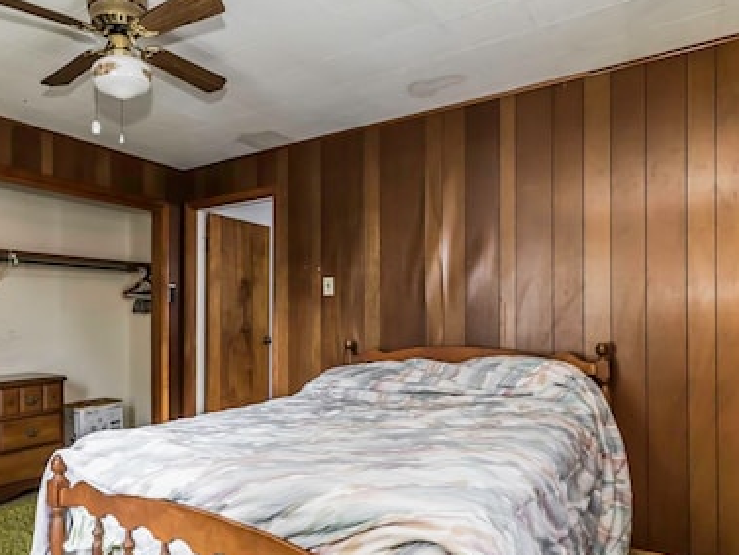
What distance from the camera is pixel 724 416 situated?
2.71 m

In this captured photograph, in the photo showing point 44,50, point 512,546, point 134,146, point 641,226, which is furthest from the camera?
point 134,146

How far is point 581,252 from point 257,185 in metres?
2.31

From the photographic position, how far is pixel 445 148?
137 inches

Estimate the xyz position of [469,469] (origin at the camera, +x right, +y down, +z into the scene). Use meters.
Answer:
(0.27, 0.54, 1.55)

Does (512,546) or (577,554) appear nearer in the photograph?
(512,546)

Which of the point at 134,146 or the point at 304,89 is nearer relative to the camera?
the point at 304,89

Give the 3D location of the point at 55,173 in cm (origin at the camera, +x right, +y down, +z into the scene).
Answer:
(-210, -69, 353)

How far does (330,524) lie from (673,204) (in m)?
2.39

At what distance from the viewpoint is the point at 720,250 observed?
2.76m

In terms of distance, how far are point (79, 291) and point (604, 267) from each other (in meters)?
3.81

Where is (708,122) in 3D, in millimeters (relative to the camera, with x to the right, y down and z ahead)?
(1542, -703, 2831)

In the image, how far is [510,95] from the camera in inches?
130

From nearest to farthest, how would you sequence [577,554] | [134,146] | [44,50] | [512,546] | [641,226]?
[512,546] → [577,554] → [44,50] → [641,226] → [134,146]

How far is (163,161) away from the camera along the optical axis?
429 cm

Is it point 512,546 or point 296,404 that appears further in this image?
point 296,404

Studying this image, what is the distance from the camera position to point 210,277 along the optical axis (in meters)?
4.59

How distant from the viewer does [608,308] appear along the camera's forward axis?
2.99m

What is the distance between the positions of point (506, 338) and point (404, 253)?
815 millimetres

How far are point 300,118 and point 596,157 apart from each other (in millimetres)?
1719

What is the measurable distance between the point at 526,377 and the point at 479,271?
0.76m

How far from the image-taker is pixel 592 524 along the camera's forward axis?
7.48 feet

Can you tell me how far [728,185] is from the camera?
9.10ft
